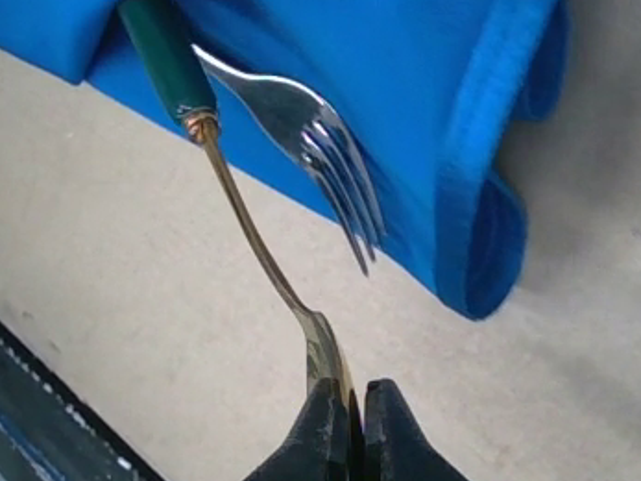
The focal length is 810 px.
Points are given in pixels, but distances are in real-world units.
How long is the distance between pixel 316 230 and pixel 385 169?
63 millimetres

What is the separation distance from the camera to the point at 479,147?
5.49 inches

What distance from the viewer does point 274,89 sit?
0.206 metres

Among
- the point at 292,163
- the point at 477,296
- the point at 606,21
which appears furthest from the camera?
the point at 292,163

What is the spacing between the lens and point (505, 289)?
0.182 metres

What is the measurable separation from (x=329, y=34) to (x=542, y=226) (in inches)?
2.56

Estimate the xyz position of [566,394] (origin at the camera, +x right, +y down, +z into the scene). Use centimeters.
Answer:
(6.1, 3.8, 19.4)

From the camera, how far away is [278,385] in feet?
0.891

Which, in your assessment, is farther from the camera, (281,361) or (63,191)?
(63,191)

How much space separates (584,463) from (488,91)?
10.9cm

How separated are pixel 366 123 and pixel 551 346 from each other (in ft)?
0.241

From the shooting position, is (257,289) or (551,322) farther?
(257,289)

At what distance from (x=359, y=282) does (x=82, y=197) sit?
0.436 ft

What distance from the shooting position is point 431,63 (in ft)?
0.469

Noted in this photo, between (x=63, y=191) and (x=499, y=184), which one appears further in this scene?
(x=63, y=191)

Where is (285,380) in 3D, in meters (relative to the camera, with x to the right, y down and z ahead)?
(-0.011, 0.047, 0.267)

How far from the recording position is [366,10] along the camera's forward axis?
150 mm

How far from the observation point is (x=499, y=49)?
5.27 inches

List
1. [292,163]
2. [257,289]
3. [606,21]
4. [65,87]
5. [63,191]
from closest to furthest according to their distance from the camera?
[606,21]
[292,163]
[257,289]
[65,87]
[63,191]

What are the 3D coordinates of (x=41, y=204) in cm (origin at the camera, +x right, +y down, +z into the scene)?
(-11.2, -1.4, 33.4)

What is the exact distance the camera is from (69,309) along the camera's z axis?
0.352 metres

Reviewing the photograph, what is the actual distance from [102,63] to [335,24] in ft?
0.359

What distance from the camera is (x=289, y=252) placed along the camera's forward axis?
0.244 meters
